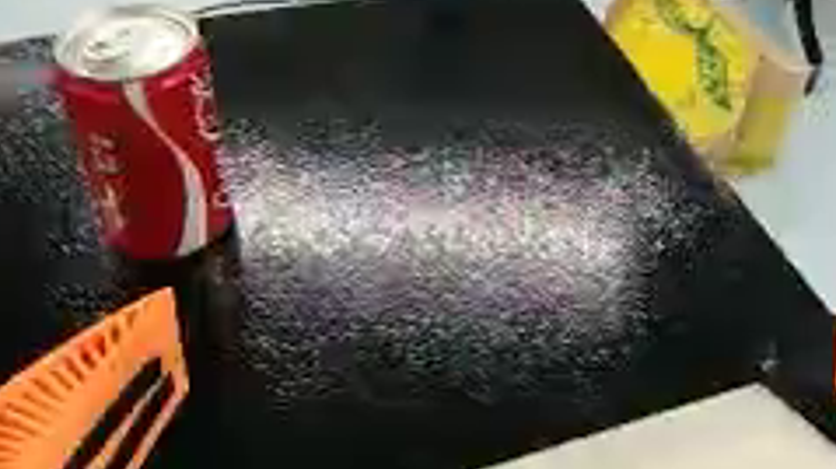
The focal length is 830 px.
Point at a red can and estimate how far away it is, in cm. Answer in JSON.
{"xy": [131, 64], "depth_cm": 32.2}
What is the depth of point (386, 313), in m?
0.366
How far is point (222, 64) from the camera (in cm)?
49.5
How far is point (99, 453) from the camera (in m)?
0.146
